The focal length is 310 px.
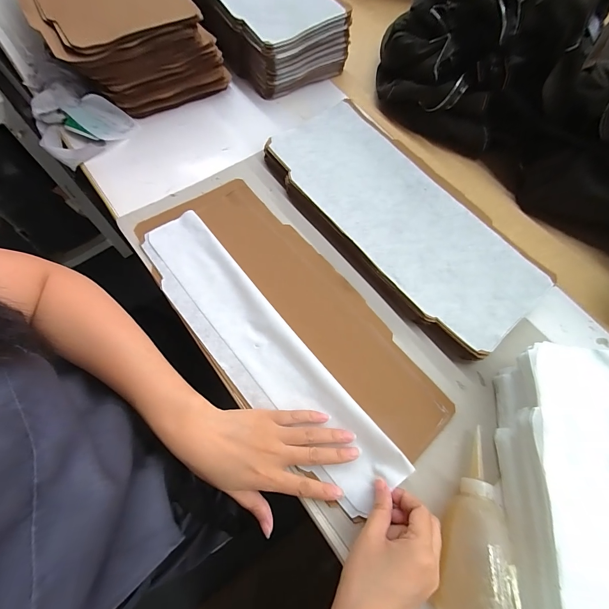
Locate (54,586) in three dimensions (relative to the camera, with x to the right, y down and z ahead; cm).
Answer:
(-13.4, 15.2, 16.6)

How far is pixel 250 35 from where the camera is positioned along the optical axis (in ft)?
1.57

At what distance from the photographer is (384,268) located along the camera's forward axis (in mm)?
412

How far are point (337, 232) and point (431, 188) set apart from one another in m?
0.17

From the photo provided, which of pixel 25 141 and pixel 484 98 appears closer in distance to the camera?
pixel 484 98

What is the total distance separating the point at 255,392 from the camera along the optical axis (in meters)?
0.36

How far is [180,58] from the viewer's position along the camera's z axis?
1.506ft

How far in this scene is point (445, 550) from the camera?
0.954 feet

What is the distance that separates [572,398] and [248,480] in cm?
34.6

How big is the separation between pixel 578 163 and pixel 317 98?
1.334ft

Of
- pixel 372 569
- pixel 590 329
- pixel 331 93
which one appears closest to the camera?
pixel 372 569

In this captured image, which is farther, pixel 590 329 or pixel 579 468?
pixel 590 329

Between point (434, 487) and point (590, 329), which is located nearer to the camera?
point (434, 487)

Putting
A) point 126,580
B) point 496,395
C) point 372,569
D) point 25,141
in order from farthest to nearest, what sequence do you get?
point 25,141
point 496,395
point 372,569
point 126,580

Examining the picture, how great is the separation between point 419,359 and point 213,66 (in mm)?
552

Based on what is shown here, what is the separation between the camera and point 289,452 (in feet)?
1.03

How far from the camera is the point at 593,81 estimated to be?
0.40 m

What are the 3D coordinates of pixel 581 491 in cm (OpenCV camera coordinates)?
(26.4, 17.9, 29.5)

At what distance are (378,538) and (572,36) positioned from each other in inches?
26.67

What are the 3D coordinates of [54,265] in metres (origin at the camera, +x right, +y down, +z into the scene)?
(-0.263, -0.041, 0.324)

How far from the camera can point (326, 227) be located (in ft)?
1.45

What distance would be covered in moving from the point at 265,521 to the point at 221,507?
0.15m

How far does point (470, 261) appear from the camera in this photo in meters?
0.43
